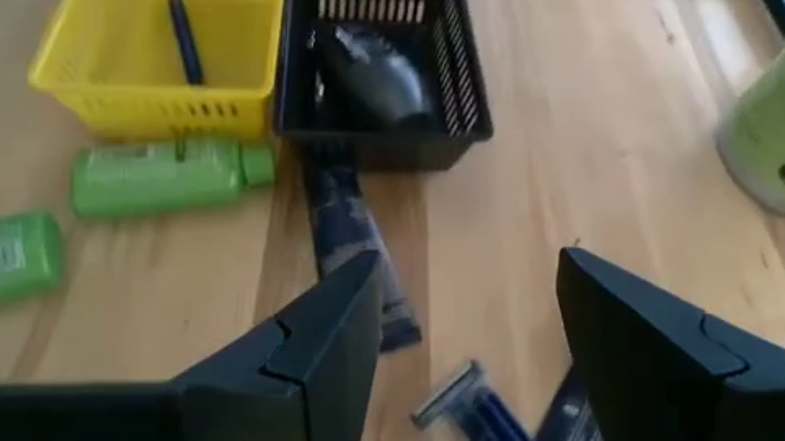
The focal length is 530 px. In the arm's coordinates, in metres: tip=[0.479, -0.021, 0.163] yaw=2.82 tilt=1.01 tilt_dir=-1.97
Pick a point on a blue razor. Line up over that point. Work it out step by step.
Blue razor: pixel (467, 405)
Going straight down, the gripper lands at: (404, 434)
Offset right in the image ~ 0.029 m
Offset up in the image ~ 0.013 m
Image right, in the arm's axes = (cos(yaw), sin(yaw)) = (cos(2.82), sin(2.82)) = (-0.949, 0.316)
Image up, in the arm's axes = (-sin(yaw), cos(yaw)) = (-0.316, -0.949)
Move = offset right * image right + offset up * image up = 0.029 * (-0.949, 0.316) + 0.013 * (-0.316, -0.949) = (-0.032, -0.003) m
Target = tip + move = (0.479, -0.021) + (-0.032, -0.003) = (0.447, -0.024) m
Distance to move = sqrt((-0.032)**2 + (-0.003)**2) = 0.032 m
Lined up already (within 0.02 m)? 0.032 >= 0.02, so no
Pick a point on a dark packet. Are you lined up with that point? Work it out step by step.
Dark packet: pixel (343, 234)
Going straight down, the gripper lands at: (404, 434)
Offset right in the image ~ -0.036 m
Offset up in the image ~ 0.086 m
Image right, in the arm's axes = (cos(yaw), sin(yaw)) = (cos(2.82), sin(2.82)) = (-0.949, 0.316)
Image up, in the arm's axes = (-sin(yaw), cos(yaw)) = (-0.316, -0.949)
Move = offset right * image right + offset up * image up = -0.036 * (-0.949, 0.316) + 0.086 * (-0.316, -0.949) = (0.007, -0.093) m
Target = tip + move = (0.479, -0.021) + (0.007, -0.093) = (0.486, -0.114) m
Distance to move = sqrt(0.007**2 + (-0.093)**2) = 0.093 m
Lined up (within 0.02 m)? 0.093 >= 0.02, so no
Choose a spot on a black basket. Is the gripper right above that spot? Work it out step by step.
Black basket: pixel (459, 79)
Going straight down, the gripper lands at: (404, 434)
Offset right in the image ~ 0.023 m
Offset up in the image ~ 0.190 m
Image right, in the arm's axes = (cos(yaw), sin(yaw)) = (cos(2.82), sin(2.82)) = (-0.949, 0.316)
Image up, in the arm's axes = (-sin(yaw), cos(yaw)) = (-0.316, -0.949)
Move = offset right * image right + offset up * image up = 0.023 * (-0.949, 0.316) + 0.190 * (-0.316, -0.949) = (-0.082, -0.173) m
Target = tip + move = (0.479, -0.021) + (-0.082, -0.173) = (0.397, -0.194) m
Distance to move = sqrt((-0.082)**2 + (-0.173)**2) = 0.191 m
Lined up (within 0.02 m)? 0.191 >= 0.02, so no
